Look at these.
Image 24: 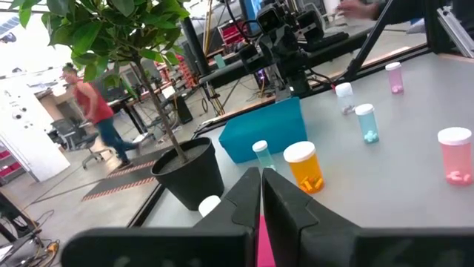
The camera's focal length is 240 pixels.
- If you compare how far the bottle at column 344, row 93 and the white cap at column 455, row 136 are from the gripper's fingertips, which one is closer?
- The white cap.
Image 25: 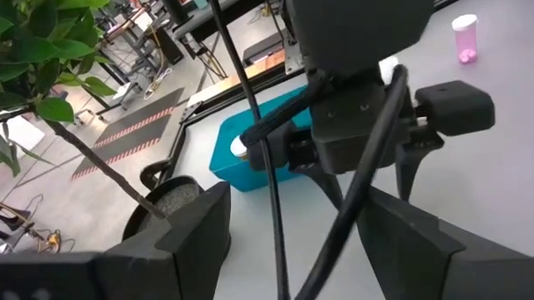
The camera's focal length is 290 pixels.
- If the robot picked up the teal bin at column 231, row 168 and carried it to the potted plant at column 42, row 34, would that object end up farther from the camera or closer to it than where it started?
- Closer.
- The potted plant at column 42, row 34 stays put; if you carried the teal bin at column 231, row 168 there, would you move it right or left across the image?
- Left.
